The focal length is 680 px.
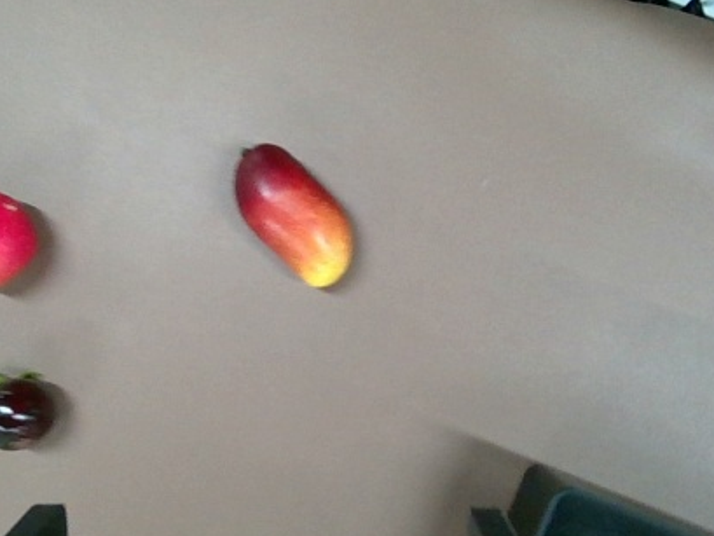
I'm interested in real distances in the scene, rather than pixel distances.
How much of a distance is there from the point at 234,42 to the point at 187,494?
1.263 ft

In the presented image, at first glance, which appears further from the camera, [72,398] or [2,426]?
[72,398]

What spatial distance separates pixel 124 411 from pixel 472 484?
0.298m

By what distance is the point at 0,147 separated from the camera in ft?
1.867

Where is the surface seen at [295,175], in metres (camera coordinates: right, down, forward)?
(-0.047, -0.070, 0.516)

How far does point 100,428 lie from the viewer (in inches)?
22.20

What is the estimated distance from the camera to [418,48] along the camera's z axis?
56.6 centimetres

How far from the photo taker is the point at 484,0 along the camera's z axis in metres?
0.566

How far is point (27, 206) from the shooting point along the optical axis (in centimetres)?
56.8

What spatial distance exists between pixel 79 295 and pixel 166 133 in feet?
0.519

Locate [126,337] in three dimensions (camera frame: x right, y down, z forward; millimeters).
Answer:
(-197, 60, 565)

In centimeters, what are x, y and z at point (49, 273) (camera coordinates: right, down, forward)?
(-26.6, 0.4, 56.7)

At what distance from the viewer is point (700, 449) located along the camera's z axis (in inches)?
21.90

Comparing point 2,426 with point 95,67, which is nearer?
point 2,426

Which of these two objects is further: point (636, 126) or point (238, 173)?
point (636, 126)

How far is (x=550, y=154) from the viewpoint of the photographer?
562 millimetres

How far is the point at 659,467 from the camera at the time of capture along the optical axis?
556mm

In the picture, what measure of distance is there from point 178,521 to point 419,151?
0.372m

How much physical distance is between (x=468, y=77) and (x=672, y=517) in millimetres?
391

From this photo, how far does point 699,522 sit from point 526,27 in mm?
424

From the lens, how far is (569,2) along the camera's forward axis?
0.564 m
